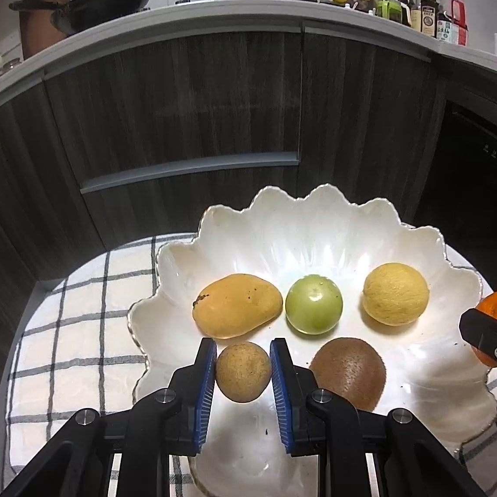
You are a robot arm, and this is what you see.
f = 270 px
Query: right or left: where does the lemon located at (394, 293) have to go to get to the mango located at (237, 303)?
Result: Left.
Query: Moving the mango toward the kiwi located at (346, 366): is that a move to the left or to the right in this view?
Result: Right.
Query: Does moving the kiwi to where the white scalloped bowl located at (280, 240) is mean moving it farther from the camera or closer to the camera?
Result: Farther.
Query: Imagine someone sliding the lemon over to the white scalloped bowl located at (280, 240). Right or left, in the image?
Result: Left.
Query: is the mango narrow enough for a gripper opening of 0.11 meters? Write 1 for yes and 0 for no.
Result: 1
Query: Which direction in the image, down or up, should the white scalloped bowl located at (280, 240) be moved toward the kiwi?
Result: Down.
